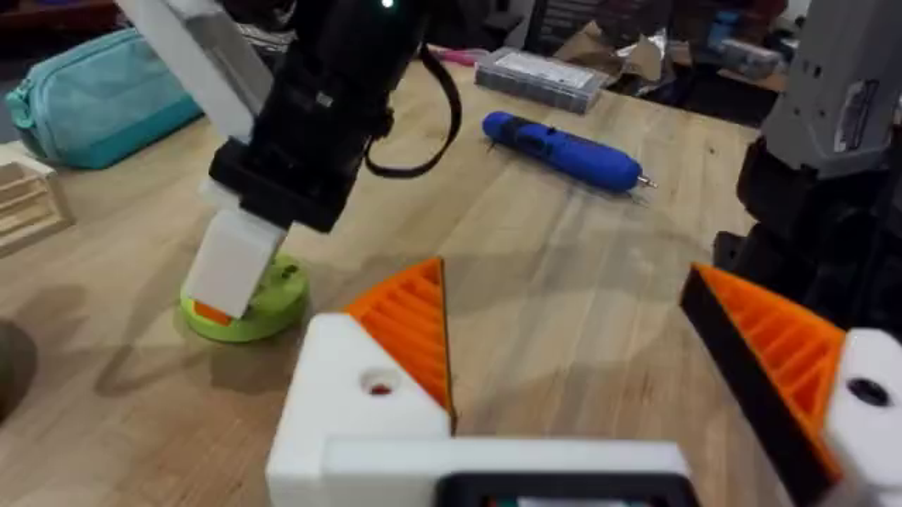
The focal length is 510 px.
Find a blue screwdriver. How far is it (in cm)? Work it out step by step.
Location: (584, 159)
Edge pixels: (483, 125), (656, 186)
Size in the image = sqrt((656 - 483)**2 + (186 - 125)**2) = 183 px
Physical size ~ 22.4 cm
Depth = focal length * physical size / size in the image = 510 * 22.4 / 183 = 62.4 cm
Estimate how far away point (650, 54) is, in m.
1.451
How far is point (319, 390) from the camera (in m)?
0.140
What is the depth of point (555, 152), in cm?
60.8
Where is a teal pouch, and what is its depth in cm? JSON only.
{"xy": [99, 100], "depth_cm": 50.4}
